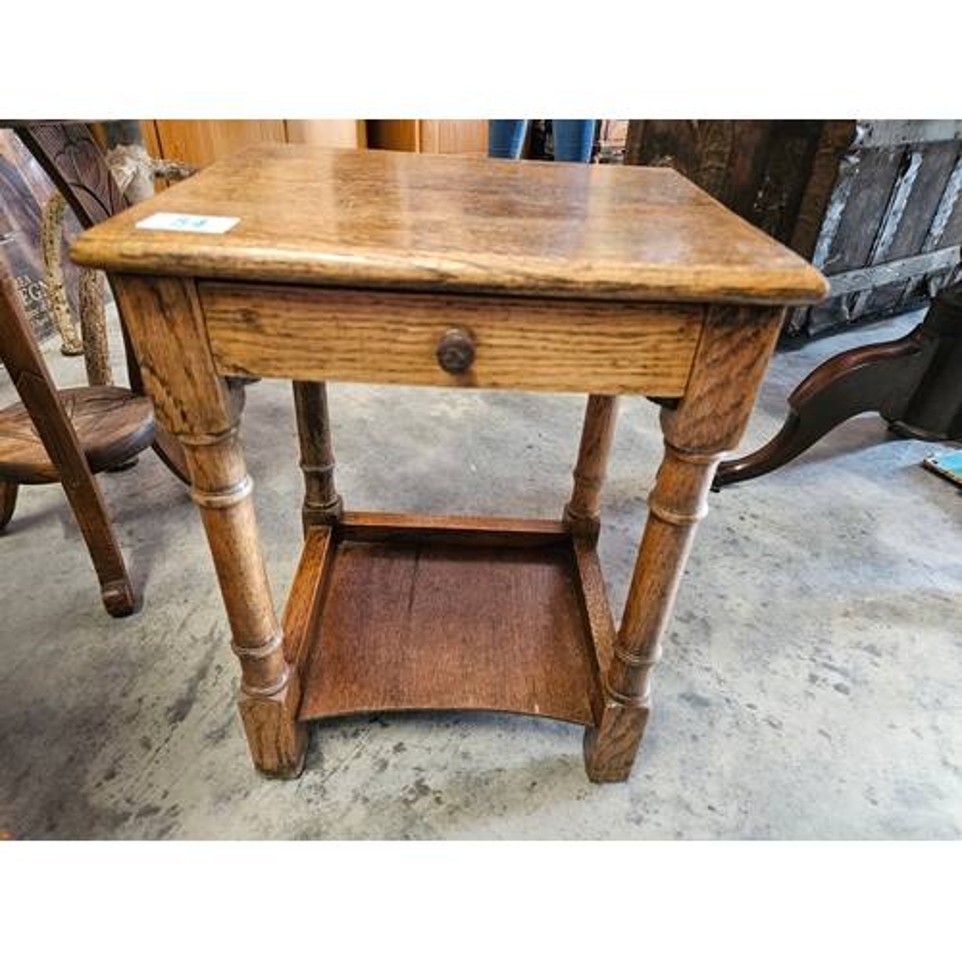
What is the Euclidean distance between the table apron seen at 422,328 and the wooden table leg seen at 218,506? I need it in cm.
21.3 centimetres

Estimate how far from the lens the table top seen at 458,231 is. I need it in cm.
55.6 centimetres

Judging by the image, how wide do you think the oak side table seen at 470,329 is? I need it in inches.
18.2 inches

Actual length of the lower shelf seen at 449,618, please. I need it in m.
0.348 metres

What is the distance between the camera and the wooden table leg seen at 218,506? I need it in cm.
62.0 centimetres

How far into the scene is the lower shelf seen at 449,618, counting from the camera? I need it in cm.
88.8 centimetres

